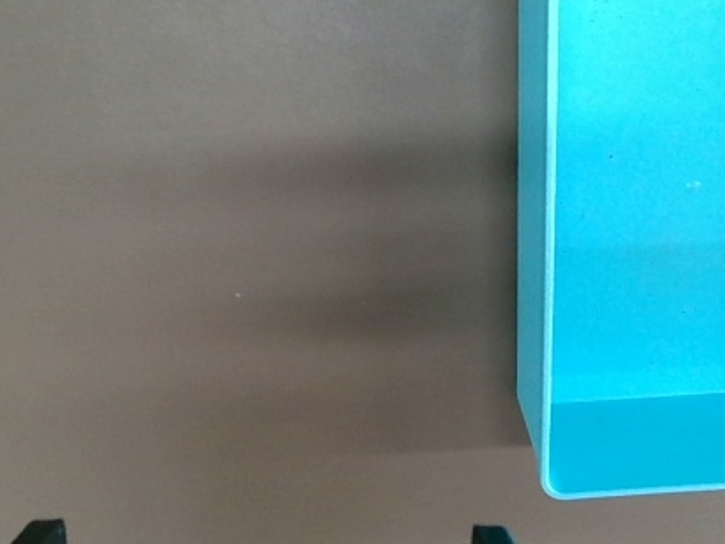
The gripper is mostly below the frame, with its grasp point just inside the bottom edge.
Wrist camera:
[request] Horizontal and vertical move so the jaws point at the blue box located at (701, 178)?
[reply] Slide 25.8 cm to the right and 10.0 cm up.
[request] How far should I advance the hand so its fingertips are level with the blue box located at (701, 178)?
[reply] 28.6 cm.
